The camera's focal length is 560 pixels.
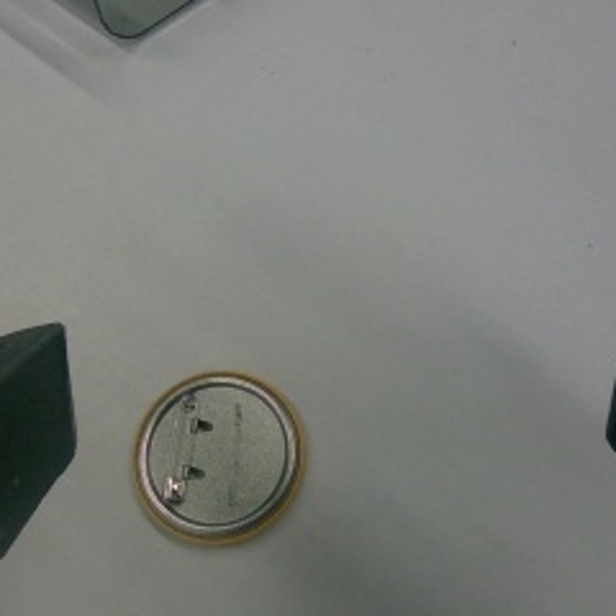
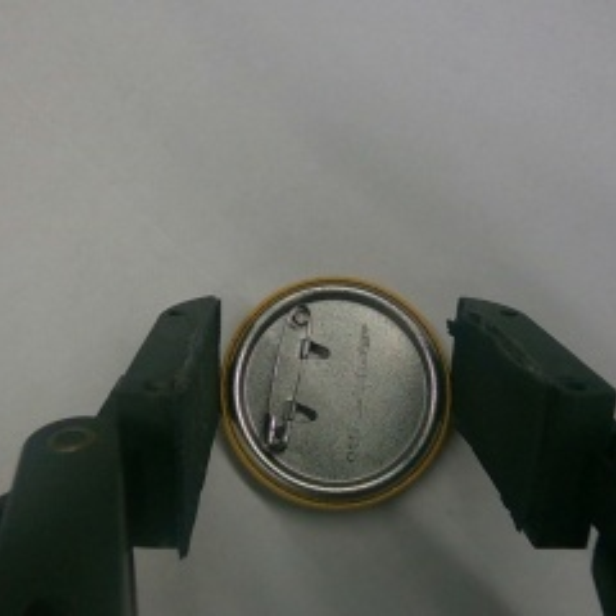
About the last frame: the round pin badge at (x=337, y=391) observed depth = 9.4 cm
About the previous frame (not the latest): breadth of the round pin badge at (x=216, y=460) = 4.4 cm
